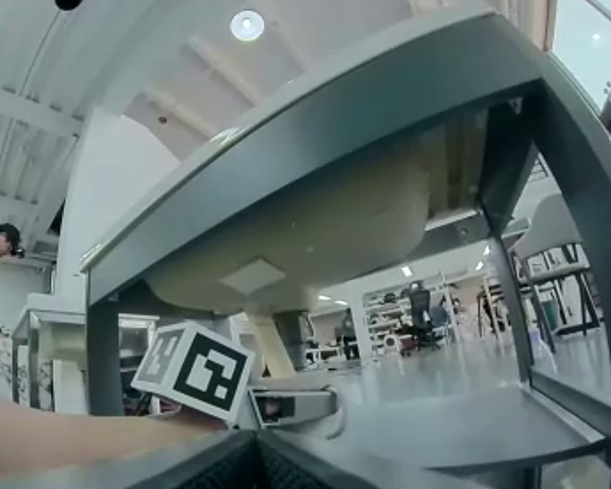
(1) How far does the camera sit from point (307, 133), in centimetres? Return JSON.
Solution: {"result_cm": 21.9}
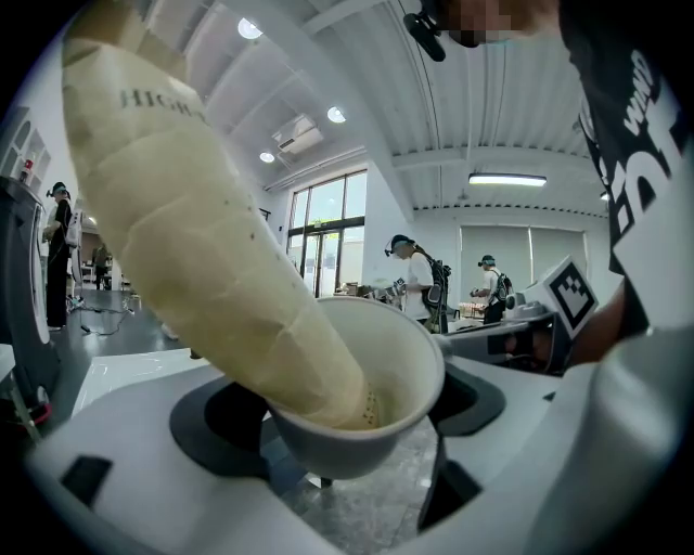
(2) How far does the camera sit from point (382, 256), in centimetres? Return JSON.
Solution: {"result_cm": 411.1}
